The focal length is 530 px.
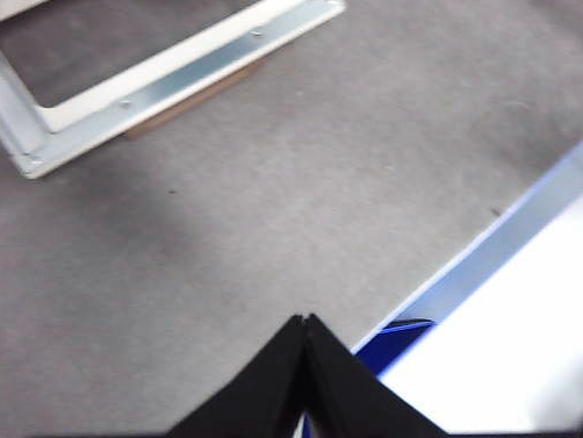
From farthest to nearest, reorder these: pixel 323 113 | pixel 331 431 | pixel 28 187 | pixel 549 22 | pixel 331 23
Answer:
pixel 549 22, pixel 331 23, pixel 323 113, pixel 28 187, pixel 331 431

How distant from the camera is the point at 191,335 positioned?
387 millimetres

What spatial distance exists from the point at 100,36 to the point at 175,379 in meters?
0.297

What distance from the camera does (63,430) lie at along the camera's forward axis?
356 mm

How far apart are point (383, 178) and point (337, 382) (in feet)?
1.214

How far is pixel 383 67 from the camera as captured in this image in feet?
1.607

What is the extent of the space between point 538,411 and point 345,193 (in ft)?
0.735

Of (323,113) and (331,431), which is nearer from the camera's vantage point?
(331,431)

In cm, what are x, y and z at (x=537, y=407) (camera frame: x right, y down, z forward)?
(18.6, 14.3, 39.6)

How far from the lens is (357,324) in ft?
1.327

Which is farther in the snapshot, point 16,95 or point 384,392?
point 16,95

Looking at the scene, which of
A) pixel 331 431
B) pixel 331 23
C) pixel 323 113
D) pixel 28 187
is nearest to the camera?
pixel 331 431

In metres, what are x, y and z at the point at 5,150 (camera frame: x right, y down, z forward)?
(-0.222, -0.053, 0.418)

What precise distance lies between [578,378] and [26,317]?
417 mm

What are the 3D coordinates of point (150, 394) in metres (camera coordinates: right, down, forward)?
(-0.098, 0.123, 0.371)

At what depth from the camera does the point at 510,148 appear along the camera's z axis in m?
0.477

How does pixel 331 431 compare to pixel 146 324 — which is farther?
pixel 146 324

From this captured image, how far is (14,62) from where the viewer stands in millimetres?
445

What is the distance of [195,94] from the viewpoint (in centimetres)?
45.5

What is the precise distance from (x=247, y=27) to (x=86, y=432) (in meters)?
0.325

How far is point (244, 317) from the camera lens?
0.396m

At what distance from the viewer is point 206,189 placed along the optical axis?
427 millimetres

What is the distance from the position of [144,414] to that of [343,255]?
0.611 feet
